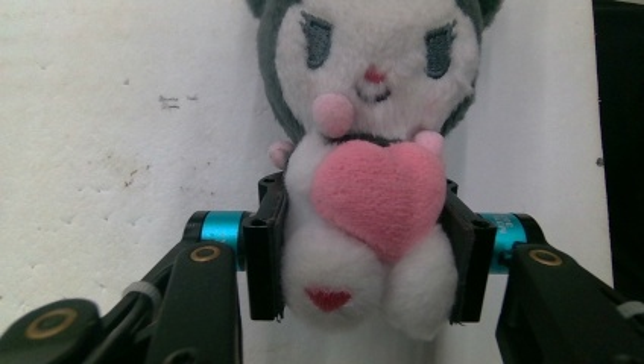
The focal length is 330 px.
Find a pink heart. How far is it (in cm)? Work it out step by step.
Pixel: (378, 185)
Opposite edges: (350, 233), (414, 143)
Apparent size = sqrt((414 - 350)^2 + (233 - 143)^2) = 110 px
True size ≈ 2.1 cm
Depth = focal length * true size / apparent size = 330 * 2.1 / 110 = 6.3 cm
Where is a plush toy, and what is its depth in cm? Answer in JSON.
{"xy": [369, 61], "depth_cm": 7.3}
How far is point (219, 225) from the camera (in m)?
0.080
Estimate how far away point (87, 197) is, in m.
0.127
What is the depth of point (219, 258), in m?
0.068
